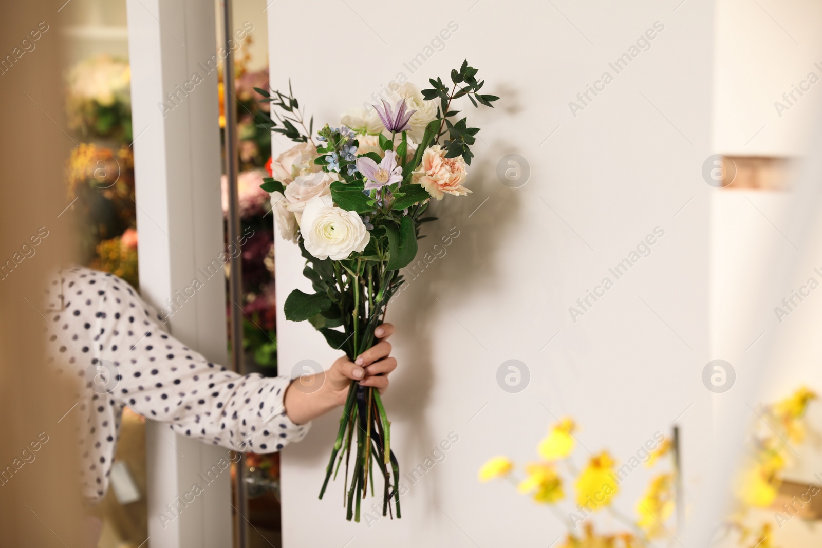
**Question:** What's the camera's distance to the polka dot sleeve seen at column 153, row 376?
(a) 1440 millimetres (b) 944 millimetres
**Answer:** (b) 944 millimetres

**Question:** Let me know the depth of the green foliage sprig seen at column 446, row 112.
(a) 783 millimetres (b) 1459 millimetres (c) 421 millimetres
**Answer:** (a) 783 millimetres

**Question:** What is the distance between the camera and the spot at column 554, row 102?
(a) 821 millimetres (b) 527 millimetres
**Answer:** (a) 821 millimetres

